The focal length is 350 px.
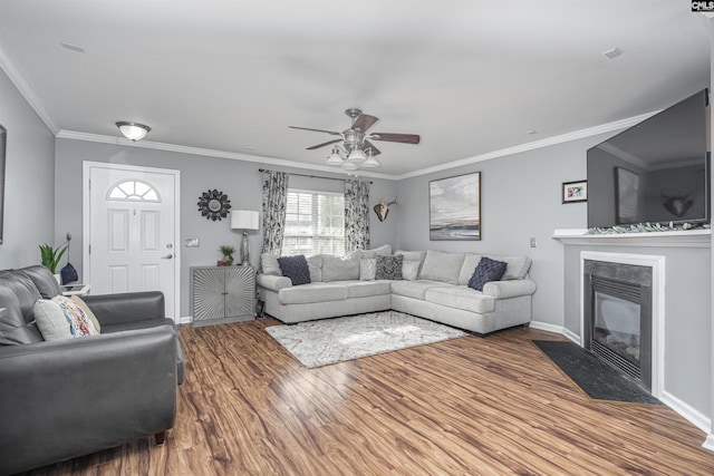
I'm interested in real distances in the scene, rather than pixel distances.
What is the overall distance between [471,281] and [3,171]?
4.80 metres

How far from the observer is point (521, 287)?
4.58 metres

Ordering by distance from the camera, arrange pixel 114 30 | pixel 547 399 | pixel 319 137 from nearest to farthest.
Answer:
pixel 114 30 < pixel 547 399 < pixel 319 137

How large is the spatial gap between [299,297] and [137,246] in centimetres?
225

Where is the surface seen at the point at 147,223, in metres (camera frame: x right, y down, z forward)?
(-2.82, -0.20, 4.78)

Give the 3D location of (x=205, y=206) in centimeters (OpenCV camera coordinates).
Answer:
(-220, -45, 514)

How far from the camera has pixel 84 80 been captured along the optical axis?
2902 millimetres

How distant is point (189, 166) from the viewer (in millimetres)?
5055

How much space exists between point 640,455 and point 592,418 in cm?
39

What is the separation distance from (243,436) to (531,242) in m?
4.21

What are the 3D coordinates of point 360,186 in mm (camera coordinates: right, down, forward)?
(73, -961, 6633)

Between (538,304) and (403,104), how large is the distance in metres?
3.22

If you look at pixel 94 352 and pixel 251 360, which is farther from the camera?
pixel 251 360

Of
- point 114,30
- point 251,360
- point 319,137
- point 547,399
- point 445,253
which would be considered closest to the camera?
point 114,30

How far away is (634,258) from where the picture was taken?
297cm

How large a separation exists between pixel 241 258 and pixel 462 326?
10.8ft

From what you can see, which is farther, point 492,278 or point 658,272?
point 492,278

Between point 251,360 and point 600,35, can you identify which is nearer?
point 600,35

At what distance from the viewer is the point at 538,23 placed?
212 cm

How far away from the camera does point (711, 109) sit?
212 cm

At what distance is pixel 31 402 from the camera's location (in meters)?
1.63

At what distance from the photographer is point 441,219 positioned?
6.14 meters

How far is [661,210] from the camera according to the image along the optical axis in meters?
2.69
